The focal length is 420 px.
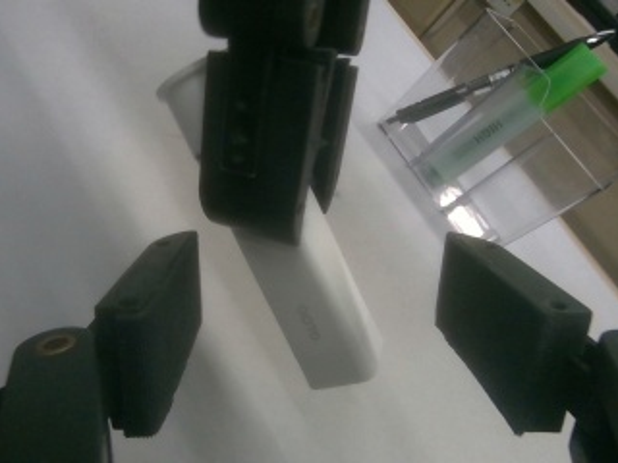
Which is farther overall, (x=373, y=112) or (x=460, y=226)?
(x=373, y=112)

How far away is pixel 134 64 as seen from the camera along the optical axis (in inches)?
8.15

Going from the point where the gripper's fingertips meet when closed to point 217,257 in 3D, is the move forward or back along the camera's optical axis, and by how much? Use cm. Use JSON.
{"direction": "forward", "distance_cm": 6.1}

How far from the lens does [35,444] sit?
0.045 metres

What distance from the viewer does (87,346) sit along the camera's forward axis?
6.1 centimetres

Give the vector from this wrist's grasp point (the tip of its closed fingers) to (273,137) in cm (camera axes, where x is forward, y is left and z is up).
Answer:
(-3.0, 0.8, 2.5)

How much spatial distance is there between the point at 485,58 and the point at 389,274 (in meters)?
0.150

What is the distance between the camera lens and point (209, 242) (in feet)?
0.576

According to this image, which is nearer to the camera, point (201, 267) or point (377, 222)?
point (201, 267)

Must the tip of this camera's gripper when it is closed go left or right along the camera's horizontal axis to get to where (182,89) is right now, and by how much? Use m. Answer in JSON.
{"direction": "left", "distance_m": 0.031}

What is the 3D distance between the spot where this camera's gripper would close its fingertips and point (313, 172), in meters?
0.023

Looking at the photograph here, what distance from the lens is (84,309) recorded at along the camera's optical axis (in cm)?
13.2

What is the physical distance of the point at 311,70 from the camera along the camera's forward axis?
7.5cm

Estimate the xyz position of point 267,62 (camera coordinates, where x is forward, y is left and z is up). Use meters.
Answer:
(0.075, 0.008, 0.030)

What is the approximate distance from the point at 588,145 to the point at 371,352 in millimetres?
264

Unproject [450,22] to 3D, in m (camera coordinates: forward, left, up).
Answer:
(1.545, -0.510, 0.758)

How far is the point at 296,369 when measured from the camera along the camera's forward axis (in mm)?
167

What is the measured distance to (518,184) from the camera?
0.892 feet

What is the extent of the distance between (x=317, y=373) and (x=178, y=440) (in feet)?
0.173

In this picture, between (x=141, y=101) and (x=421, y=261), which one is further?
(x=421, y=261)

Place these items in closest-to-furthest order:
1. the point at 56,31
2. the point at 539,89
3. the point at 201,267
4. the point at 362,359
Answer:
1. the point at 362,359
2. the point at 201,267
3. the point at 56,31
4. the point at 539,89

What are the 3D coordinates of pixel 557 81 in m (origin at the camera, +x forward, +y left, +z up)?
(0.277, -0.158, 0.096)

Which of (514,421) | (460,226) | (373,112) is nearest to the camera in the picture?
(514,421)

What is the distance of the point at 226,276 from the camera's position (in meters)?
0.172

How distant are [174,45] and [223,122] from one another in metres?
0.182

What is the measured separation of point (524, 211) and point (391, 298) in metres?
0.115

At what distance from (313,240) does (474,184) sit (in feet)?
0.720
